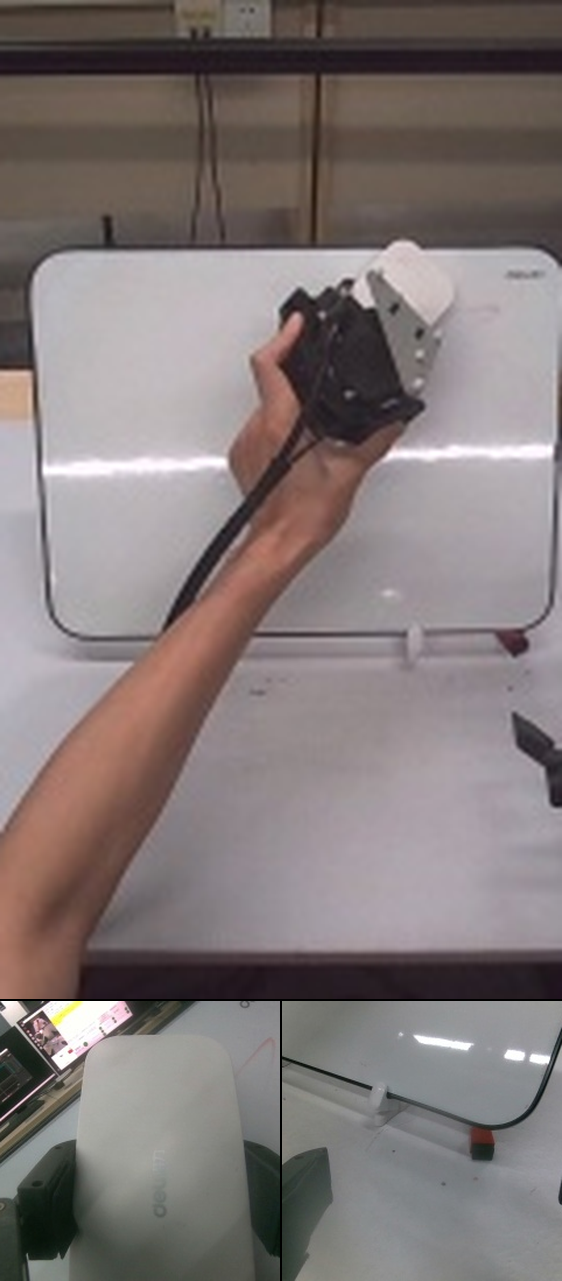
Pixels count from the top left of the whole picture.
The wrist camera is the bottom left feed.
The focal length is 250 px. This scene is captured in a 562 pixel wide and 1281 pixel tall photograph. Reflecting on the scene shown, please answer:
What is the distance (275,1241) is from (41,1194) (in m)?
0.068

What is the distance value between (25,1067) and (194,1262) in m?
1.681

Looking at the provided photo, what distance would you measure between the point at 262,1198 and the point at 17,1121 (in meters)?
1.579

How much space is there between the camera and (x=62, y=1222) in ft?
0.251

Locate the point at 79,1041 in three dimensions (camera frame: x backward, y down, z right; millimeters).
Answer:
(-1591, -636, -384)

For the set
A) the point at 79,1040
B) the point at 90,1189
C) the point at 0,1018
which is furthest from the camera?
the point at 0,1018

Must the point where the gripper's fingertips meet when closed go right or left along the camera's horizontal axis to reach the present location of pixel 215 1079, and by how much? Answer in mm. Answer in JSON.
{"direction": "right", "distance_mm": 23}

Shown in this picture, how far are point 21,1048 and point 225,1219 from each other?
168.6cm

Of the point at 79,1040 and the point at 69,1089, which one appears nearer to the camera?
the point at 69,1089

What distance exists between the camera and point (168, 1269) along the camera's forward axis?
0.269 feet

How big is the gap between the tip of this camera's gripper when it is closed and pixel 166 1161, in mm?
23

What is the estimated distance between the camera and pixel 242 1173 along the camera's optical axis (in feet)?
0.294

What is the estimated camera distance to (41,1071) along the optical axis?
1.565 metres

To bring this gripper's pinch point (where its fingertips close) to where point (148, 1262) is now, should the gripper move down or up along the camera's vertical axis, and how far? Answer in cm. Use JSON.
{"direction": "down", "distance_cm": 3.3}

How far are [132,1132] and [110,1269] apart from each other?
4.7 cm

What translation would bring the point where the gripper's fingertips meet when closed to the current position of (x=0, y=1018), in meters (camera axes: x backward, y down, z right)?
(-3.533, -1.838, -2.079)

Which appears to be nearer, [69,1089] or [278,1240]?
[278,1240]

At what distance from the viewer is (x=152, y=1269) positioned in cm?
8.2

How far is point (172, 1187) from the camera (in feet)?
0.287

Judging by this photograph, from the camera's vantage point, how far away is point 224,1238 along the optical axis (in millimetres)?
84

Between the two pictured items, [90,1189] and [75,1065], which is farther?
[75,1065]

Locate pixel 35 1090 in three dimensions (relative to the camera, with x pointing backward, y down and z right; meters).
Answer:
(-1.580, -0.323, -0.665)

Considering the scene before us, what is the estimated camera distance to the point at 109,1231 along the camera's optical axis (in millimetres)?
85

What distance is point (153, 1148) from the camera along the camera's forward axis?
9.1 centimetres

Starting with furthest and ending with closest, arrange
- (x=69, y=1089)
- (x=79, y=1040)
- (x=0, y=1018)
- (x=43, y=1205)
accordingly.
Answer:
(x=0, y=1018) → (x=79, y=1040) → (x=69, y=1089) → (x=43, y=1205)

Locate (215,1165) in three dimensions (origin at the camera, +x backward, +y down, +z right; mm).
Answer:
(-90, 8, 26)
